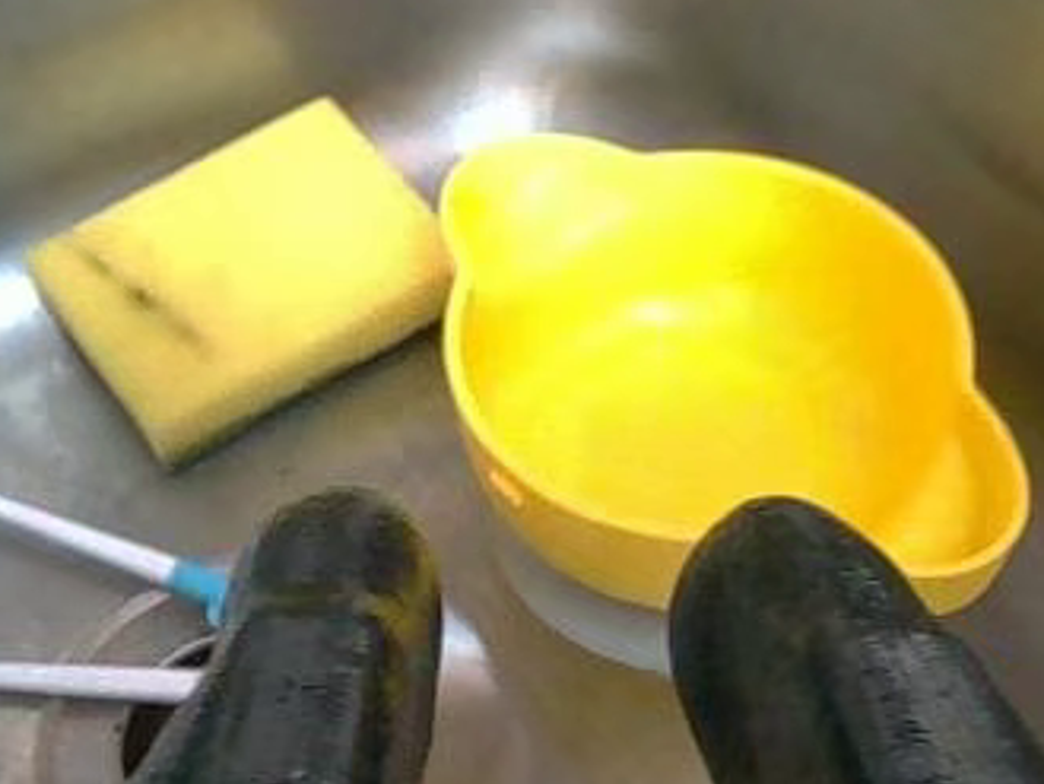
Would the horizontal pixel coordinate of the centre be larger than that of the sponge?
yes
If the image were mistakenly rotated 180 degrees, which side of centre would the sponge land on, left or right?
right
